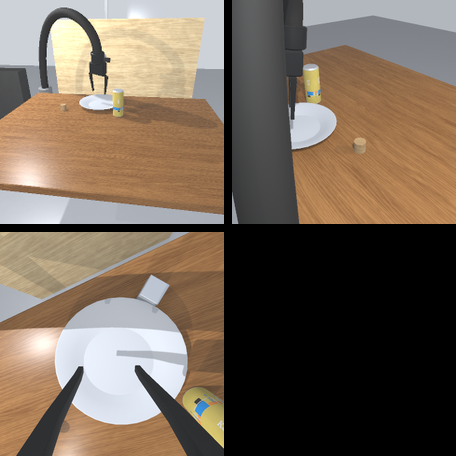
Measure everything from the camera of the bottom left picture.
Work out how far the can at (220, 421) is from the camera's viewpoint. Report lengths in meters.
0.164 m.
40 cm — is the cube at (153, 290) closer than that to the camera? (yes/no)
Yes.
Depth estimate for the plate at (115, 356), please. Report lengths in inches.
9.0 in.
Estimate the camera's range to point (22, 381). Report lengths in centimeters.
24.5 cm.
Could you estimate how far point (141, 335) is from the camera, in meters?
0.223 m.
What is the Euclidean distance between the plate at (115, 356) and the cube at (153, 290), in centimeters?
12.7 cm.
